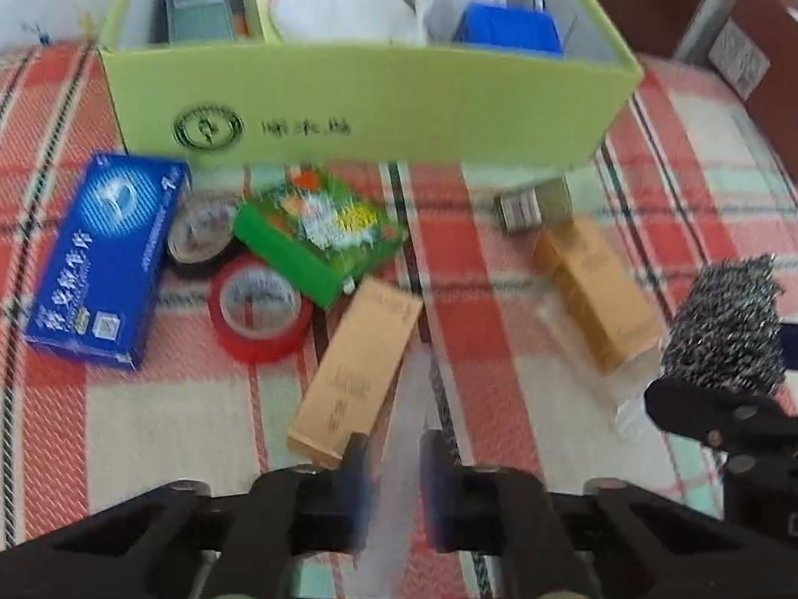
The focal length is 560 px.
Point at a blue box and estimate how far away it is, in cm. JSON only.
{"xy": [107, 257], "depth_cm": 23.6}
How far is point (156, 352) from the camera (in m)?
0.24
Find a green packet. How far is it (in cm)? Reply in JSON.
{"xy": [318, 235], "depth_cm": 24.7}
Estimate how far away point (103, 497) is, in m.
0.21
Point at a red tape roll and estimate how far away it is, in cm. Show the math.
Position in the image: (258, 310)
Opposite edges: (213, 279), (297, 351)
Size in pixels = sqrt((297 - 213)**2 + (351 - 279)**2) = 111 px
Actual size ~ 5.0 cm
Depth = focal length * actual size / size in pixels = 560 * 5.0 / 111 = 25.2 cm
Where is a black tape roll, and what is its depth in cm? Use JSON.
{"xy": [201, 235], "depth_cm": 25.3}
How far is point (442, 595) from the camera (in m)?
0.21
